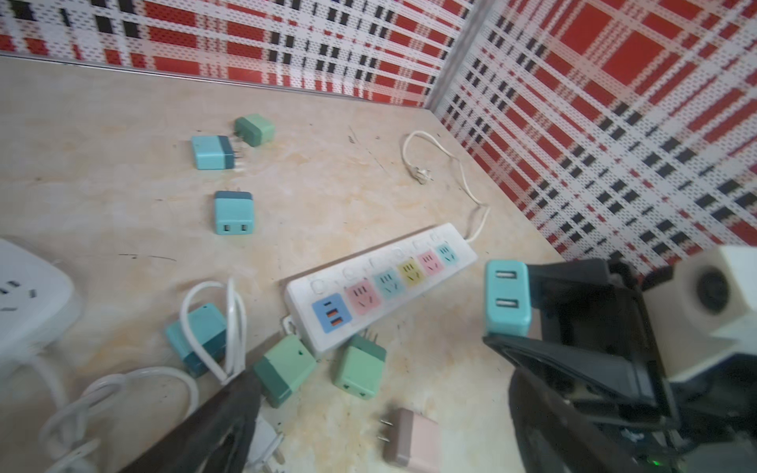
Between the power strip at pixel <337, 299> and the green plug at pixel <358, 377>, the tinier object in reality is the green plug.
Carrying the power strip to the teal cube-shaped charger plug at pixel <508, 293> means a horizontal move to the right in the frame.
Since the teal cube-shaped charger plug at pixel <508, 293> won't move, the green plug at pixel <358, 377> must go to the right in the image to meet it.
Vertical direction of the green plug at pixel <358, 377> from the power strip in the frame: down
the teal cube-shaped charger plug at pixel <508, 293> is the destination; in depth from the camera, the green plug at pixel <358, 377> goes closer
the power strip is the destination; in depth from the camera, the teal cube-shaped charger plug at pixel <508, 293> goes farther
